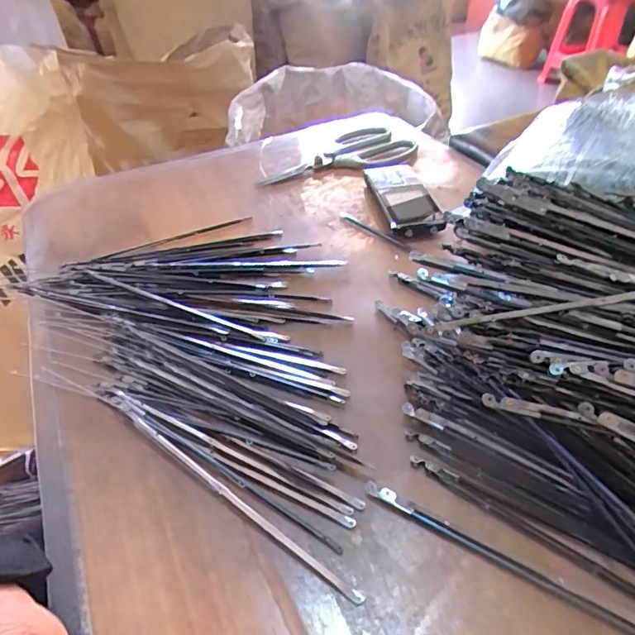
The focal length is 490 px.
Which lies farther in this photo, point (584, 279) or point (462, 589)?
point (584, 279)

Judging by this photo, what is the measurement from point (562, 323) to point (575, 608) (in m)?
0.13

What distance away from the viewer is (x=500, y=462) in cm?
27.2

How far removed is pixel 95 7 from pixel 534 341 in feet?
6.83

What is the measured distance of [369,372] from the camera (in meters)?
0.34

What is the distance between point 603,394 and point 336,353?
0.17 metres

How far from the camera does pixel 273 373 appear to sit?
33.6 cm

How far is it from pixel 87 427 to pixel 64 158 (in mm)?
699

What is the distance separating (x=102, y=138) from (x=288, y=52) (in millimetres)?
1234

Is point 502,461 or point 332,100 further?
point 332,100

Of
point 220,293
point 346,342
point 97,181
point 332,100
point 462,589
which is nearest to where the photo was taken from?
point 462,589

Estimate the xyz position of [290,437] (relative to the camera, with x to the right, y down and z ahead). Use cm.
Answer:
(-1.6, 7.2, 29.3)

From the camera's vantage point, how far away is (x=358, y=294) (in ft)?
1.30

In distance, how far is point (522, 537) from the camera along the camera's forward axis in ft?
0.81

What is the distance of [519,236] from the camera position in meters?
0.30

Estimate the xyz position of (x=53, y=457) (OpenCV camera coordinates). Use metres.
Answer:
(-0.160, 0.085, 0.296)

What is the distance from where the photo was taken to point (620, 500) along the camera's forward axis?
0.24 meters

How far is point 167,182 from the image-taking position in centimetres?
55.6

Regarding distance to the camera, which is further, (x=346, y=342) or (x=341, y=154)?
(x=341, y=154)

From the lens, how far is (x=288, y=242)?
459 millimetres

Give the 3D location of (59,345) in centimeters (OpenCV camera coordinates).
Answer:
(-19.2, 2.1, 36.5)

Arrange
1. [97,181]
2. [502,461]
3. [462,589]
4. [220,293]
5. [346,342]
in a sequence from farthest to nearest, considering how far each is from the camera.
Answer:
[97,181], [220,293], [346,342], [502,461], [462,589]

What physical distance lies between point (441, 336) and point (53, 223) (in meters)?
0.43
